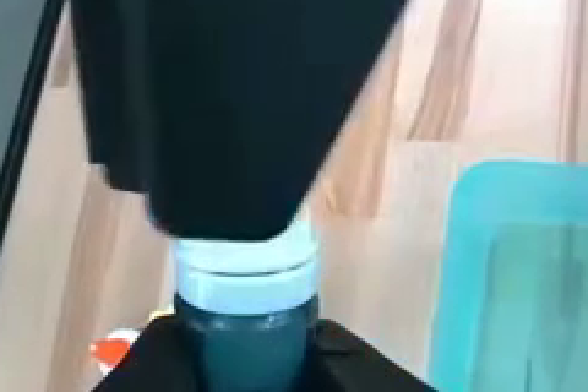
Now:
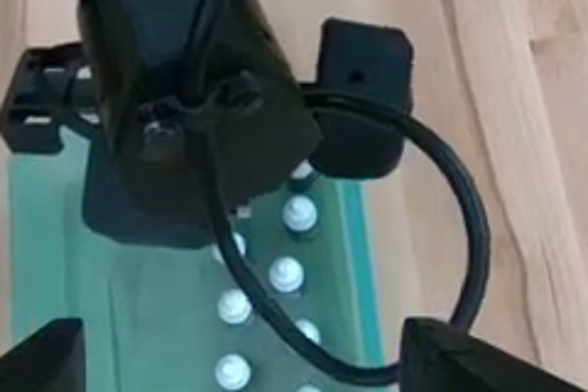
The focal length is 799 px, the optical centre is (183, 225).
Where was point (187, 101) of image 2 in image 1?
moved
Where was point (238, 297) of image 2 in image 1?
out of view
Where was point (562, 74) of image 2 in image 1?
out of view
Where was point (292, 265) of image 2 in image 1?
out of view
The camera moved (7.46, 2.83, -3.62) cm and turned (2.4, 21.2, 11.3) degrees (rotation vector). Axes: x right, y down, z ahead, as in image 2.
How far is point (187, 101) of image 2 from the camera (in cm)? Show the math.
Match in image 1: it moved, so can't triangulate
Estimated depth ≈ 22.4 cm
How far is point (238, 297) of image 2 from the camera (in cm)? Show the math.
Match in image 1: out of view, so can't triangulate
Estimated depth ≈ 41.6 cm
